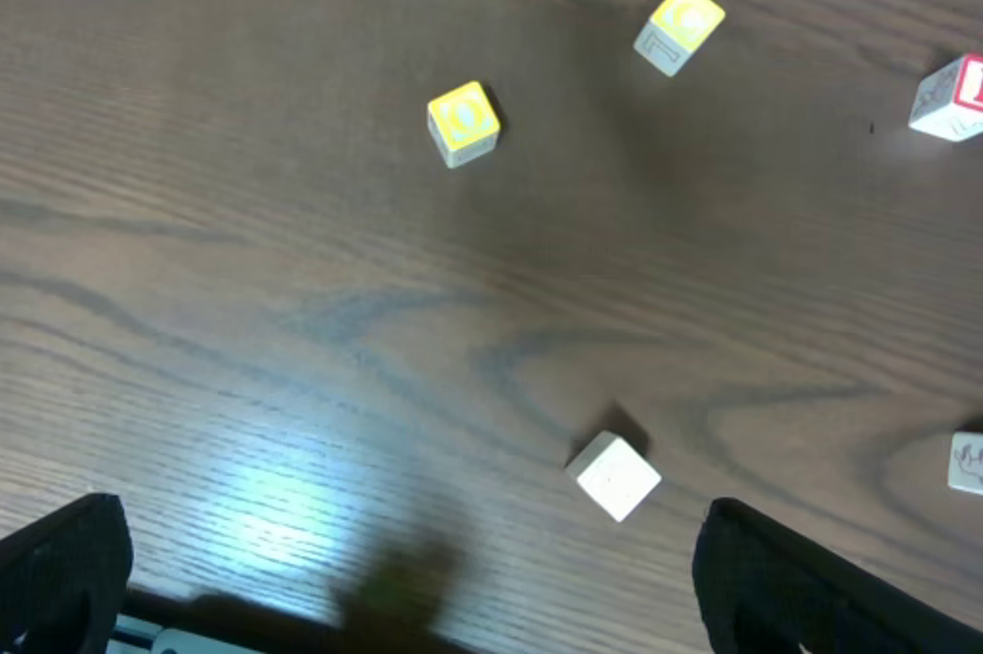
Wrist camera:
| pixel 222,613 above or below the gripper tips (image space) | Below. |
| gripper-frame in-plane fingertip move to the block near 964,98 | Right: 28.8 centimeters and up: 3.1 centimeters. |
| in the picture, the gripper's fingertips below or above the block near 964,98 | Below. |
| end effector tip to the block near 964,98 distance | 39.1 centimeters. |
